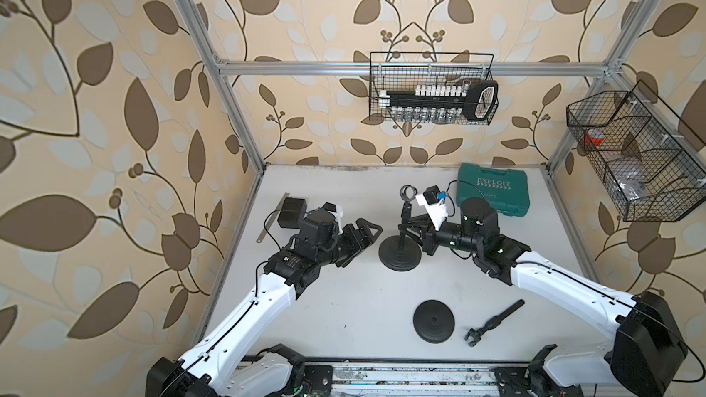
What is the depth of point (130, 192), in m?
0.652
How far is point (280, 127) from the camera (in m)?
1.124
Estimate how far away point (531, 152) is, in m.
1.206
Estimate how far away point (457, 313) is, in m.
0.863
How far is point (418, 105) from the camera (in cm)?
86.8
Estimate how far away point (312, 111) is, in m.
1.070
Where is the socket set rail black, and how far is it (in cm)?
(425, 103), 86.0 cm
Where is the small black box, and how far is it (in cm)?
(292, 207), 106.1 cm
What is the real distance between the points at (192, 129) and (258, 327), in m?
0.649
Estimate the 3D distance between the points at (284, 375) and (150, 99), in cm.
68.3
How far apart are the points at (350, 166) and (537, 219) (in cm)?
72.1
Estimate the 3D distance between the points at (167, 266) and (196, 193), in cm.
21.4
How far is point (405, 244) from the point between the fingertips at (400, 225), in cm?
7.1
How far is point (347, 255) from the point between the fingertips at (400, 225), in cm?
14.9
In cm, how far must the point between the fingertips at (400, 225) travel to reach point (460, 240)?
15.4
